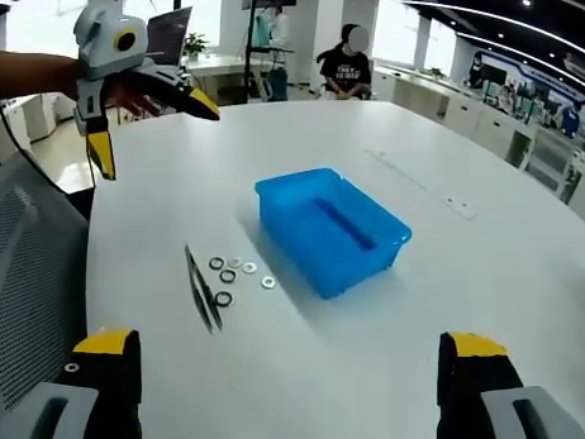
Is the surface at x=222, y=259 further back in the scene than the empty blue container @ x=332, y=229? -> nope
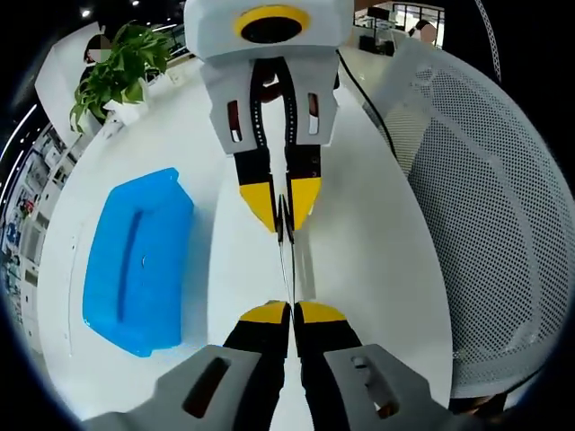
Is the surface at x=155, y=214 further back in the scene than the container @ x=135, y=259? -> yep
